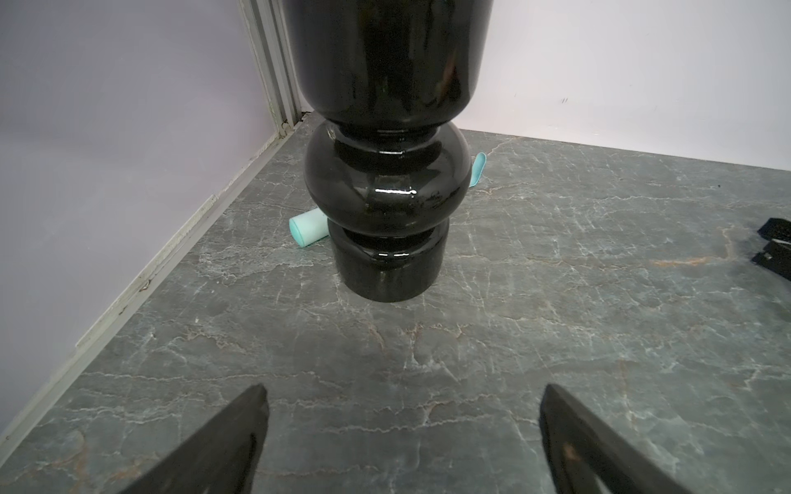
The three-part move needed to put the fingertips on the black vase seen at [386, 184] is 0.7 cm to the left, 4.7 cm up and 8.6 cm forward.
